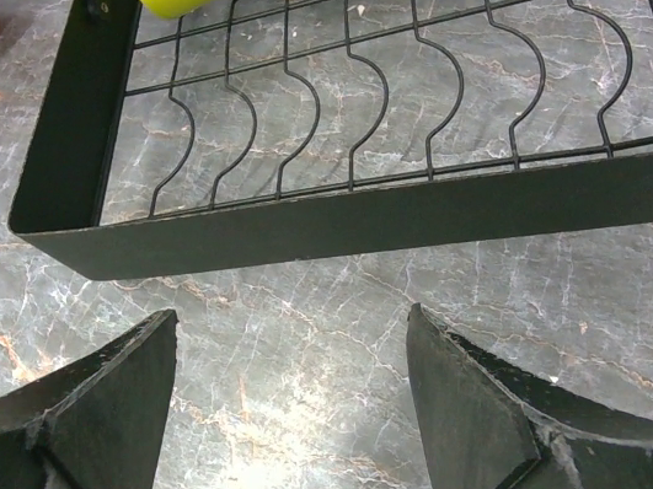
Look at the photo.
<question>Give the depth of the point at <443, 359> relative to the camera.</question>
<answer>111 mm.</answer>
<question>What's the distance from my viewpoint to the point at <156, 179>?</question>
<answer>312 mm.</answer>
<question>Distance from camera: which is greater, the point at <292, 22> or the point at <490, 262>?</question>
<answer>The point at <292, 22>.</answer>
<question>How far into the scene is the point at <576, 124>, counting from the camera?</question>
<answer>255 mm.</answer>
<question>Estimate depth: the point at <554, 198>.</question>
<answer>201 mm.</answer>
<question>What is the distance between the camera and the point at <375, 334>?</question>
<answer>237 mm.</answer>
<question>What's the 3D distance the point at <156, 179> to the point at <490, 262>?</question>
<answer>193 mm.</answer>
